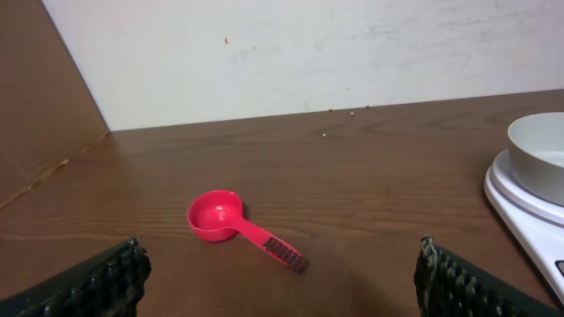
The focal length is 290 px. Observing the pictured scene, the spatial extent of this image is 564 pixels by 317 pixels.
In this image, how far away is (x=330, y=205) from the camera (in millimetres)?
355

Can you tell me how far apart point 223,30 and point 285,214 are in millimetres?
387

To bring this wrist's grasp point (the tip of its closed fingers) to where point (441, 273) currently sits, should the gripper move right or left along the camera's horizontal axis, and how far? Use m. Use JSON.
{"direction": "right", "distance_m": 0.048}

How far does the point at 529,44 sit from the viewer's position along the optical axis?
0.499 m

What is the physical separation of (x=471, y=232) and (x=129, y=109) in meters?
0.691

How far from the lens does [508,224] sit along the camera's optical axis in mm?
276

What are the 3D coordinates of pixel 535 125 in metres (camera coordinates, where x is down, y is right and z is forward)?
(-0.036, 0.267, 0.302)

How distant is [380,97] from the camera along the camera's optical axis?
0.576 metres

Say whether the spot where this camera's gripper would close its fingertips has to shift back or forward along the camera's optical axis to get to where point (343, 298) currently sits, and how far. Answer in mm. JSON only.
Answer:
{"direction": "forward", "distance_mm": 156}

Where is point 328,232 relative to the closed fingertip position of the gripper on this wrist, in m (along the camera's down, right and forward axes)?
(0.048, 0.049, 0.223)

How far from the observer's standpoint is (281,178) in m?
0.422

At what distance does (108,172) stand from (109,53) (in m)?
0.262

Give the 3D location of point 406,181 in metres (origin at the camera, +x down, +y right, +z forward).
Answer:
(0.030, 0.159, 0.372)

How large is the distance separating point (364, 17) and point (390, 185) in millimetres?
317

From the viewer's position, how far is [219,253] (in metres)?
0.317

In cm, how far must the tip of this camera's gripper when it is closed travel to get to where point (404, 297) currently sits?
20.0

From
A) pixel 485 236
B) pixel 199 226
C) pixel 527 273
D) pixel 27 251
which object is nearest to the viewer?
pixel 527 273

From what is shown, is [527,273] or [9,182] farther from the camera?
[9,182]

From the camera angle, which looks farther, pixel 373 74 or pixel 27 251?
pixel 373 74

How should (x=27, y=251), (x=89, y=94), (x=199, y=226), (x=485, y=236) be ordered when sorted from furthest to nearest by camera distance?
(x=89, y=94) > (x=27, y=251) > (x=199, y=226) > (x=485, y=236)

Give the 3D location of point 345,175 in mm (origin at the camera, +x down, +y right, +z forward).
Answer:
(24, 85, 403)

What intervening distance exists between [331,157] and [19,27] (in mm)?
605

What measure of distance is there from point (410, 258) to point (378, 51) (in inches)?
15.63

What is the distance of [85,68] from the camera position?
0.620 m

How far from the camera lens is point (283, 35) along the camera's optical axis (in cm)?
53.8

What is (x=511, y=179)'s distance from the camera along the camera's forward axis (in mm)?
288
